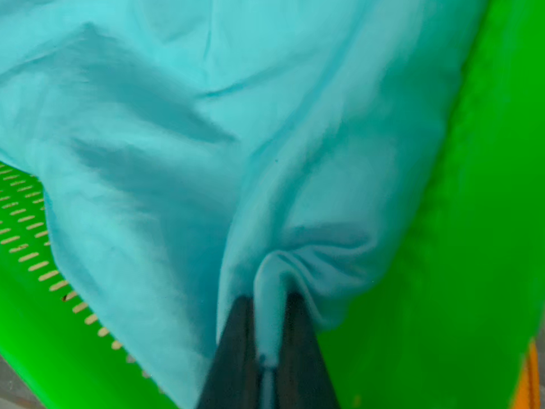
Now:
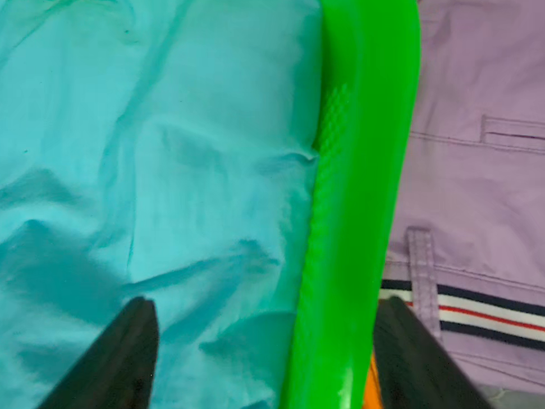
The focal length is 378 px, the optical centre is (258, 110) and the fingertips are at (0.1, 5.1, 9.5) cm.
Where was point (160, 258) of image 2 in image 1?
[245, 52]
